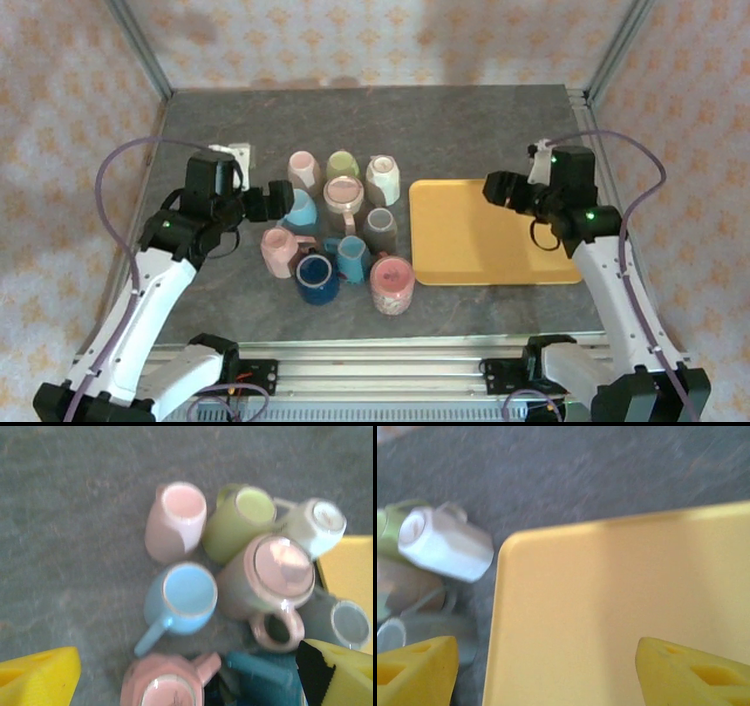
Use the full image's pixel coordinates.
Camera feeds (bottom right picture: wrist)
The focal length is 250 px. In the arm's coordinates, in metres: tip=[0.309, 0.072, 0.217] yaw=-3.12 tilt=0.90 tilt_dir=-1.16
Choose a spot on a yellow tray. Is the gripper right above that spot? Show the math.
Yellow tray: pixel (615, 608)
Spot straight below the gripper: (629, 647)
Error right in the picture ≈ -0.011 m
Error up in the picture ≈ 0.042 m
Picture right, in the arm's axes = (cos(yaw), sin(yaw)) = (cos(-3.12), sin(-3.12)) = (-1.000, -0.022)
Picture up, in the arm's axes = (-sin(yaw), cos(yaw)) = (0.022, -1.000)
Move = error right · picture right + error up · picture up = -0.011 · (-1.000, -0.022) + 0.042 · (0.022, -1.000) = (0.012, -0.042) m
Goal = tip + move = (0.309, 0.072) + (0.012, -0.042) = (0.321, 0.030) m
Length of the move = √(0.012² + (-0.042)²) = 0.044 m
Lined up (within 0.02 m)? 0.044 ≥ 0.02, so no
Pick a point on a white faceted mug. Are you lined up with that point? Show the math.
White faceted mug: pixel (444, 546)
Spot straight below the gripper: (629, 647)
Error right in the picture ≈ -0.192 m
Error up in the picture ≈ 0.115 m
Picture right, in the arm's axes = (cos(yaw), sin(yaw)) = (cos(-3.12), sin(-3.12)) = (-1.000, -0.022)
Picture up, in the arm's axes = (-sin(yaw), cos(yaw)) = (0.022, -1.000)
Move = error right · picture right + error up · picture up = -0.192 · (-1.000, -0.022) + 0.115 · (0.022, -1.000) = (0.195, -0.111) m
Goal = tip + move = (0.309, 0.072) + (0.195, -0.111) = (0.504, -0.039) m
Length of the move = √(0.195² + (-0.111)²) = 0.224 m
Lined up (within 0.02 m)? 0.224 ≥ 0.02, so no
